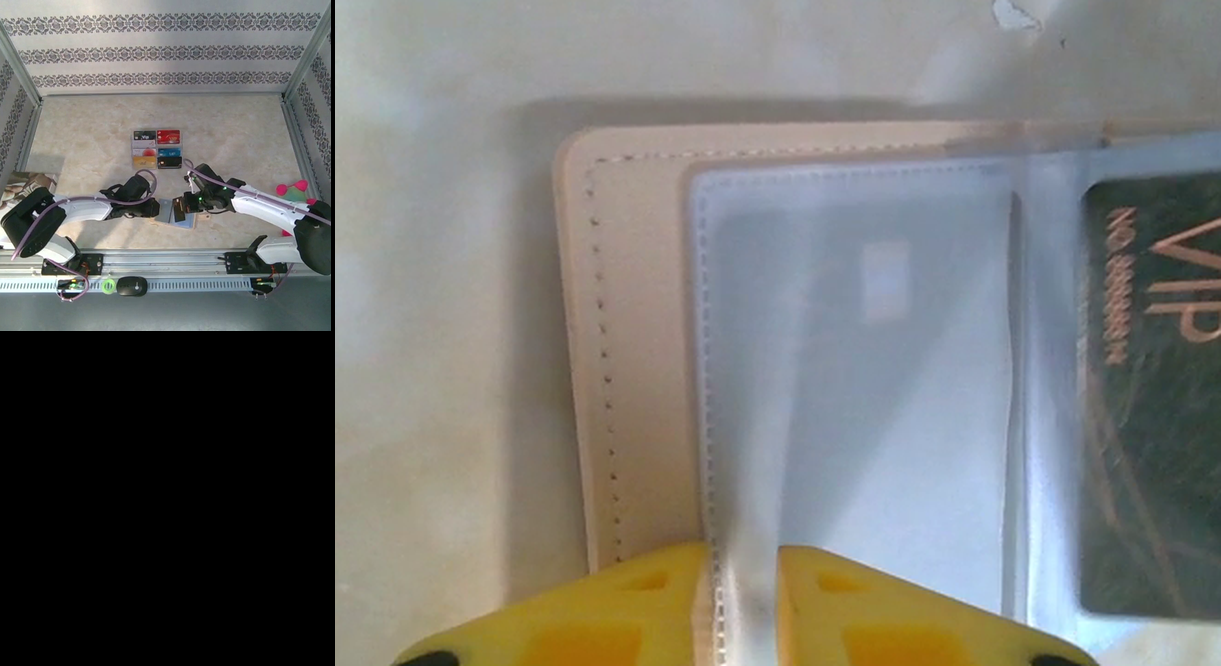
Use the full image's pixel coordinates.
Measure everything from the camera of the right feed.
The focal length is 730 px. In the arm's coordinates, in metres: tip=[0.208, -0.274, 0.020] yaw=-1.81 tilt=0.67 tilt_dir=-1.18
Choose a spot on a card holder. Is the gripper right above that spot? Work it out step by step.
Card holder: pixel (640, 347)
Going straight down, the gripper lands at: (725, 568)
Offset right in the image ~ -0.012 m
Offset up in the image ~ 0.031 m
Image right, in the arm's axes = (cos(yaw), sin(yaw)) = (cos(-1.81), sin(-1.81)) = (-0.237, -0.972)
Image up, in the arm's axes = (-sin(yaw), cos(yaw)) = (0.972, -0.237)
Move = offset right * image right + offset up * image up = -0.012 * (-0.237, -0.972) + 0.031 * (0.972, -0.237) = (0.033, 0.004) m
New position = tip + move = (0.208, -0.274) + (0.033, 0.004) = (0.241, -0.270) m
Distance to move = sqrt(0.033**2 + 0.004**2) = 0.033 m
Lined up (within 0.02 m)? 0.033 >= 0.02, so no
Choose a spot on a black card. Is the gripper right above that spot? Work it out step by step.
Black card: pixel (1202, 403)
Going straight down, the gripper lands at: (725, 568)
Offset right in the image ~ 0.072 m
Offset up in the image ~ 0.020 m
Image right, in the arm's axes = (cos(yaw), sin(yaw)) = (cos(-1.81), sin(-1.81)) = (-0.237, -0.972)
Image up, in the arm's axes = (-sin(yaw), cos(yaw)) = (0.972, -0.237)
Move = offset right * image right + offset up * image up = 0.072 * (-0.237, -0.972) + 0.020 * (0.972, -0.237) = (0.002, -0.075) m
New position = tip + move = (0.208, -0.274) + (0.002, -0.075) = (0.210, -0.349) m
Distance to move = sqrt(0.002**2 + (-0.075)**2) = 0.075 m
Lined up (within 0.02 m)? 0.075 >= 0.02, so no
